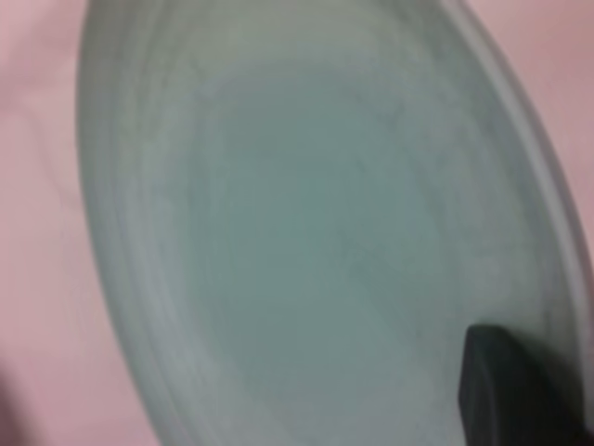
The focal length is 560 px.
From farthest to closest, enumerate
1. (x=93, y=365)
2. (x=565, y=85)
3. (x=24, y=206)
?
(x=24, y=206) → (x=93, y=365) → (x=565, y=85)

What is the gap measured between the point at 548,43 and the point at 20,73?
0.418m

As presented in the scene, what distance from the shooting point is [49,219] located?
1.417ft

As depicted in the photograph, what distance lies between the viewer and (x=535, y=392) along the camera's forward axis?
97 mm

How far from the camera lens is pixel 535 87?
1.045ft

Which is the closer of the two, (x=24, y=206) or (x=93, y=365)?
(x=93, y=365)

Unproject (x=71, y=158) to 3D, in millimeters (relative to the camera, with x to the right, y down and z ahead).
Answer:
(-171, -54, 443)

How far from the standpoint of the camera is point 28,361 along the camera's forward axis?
0.395m

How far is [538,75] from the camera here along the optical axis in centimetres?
31.9

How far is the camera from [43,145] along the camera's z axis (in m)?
0.459

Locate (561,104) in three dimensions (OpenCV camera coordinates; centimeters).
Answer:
(14.8, -6.7, 31.2)

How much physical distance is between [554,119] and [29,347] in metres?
0.367

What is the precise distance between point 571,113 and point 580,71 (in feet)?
0.085

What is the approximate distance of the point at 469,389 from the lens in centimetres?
11.9

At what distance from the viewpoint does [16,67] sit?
19.67 inches

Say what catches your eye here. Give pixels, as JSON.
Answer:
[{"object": "plate", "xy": [306, 223]}]

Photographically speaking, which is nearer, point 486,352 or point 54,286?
point 486,352

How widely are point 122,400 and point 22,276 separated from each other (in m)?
0.132
